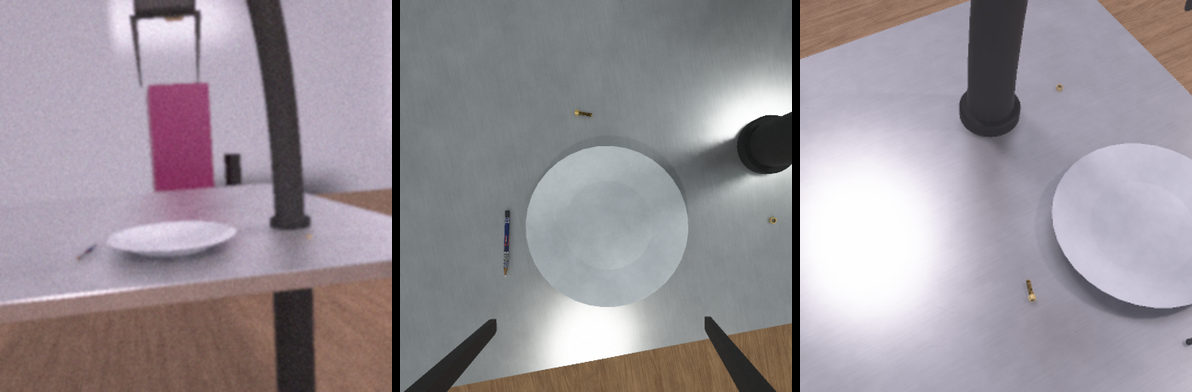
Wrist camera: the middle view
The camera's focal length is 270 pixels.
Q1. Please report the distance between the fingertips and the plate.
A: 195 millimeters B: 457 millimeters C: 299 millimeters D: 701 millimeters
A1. C

